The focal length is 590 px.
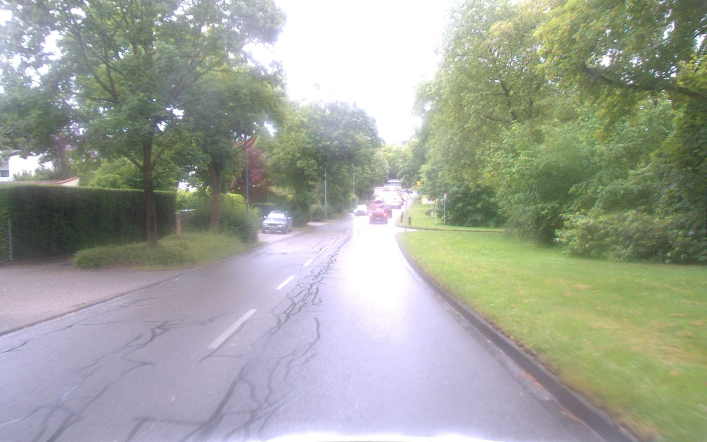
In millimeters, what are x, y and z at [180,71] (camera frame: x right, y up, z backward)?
(-4426, 3452, -14729)

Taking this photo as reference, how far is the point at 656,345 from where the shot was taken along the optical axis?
625cm

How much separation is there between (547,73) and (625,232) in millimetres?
5191

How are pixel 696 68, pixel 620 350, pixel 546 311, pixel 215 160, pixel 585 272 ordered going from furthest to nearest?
1. pixel 215 160
2. pixel 696 68
3. pixel 585 272
4. pixel 546 311
5. pixel 620 350

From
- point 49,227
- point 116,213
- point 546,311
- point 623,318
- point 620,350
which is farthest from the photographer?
point 116,213

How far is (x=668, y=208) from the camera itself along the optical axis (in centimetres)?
1674

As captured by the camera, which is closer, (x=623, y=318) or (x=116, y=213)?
(x=623, y=318)

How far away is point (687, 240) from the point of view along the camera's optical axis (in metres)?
15.4

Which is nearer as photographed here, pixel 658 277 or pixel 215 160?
pixel 658 277

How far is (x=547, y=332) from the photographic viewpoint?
7.08 meters

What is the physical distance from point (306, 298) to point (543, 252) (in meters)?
12.6

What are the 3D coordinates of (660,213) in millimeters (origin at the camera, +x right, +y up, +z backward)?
(9123, 108, -18005)

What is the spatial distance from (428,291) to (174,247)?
437 inches

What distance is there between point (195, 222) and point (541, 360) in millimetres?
23456

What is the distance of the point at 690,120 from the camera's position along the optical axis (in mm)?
16007

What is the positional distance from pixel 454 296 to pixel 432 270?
14.6 ft

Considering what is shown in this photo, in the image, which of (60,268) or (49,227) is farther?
(49,227)

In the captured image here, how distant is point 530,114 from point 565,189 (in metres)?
17.0

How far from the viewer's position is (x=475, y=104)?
36.7m

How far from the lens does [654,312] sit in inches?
321

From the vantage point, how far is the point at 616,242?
17183 millimetres

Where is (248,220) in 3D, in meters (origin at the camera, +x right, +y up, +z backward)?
(-5.32, -0.16, -28.62)

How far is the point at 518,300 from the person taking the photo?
973cm
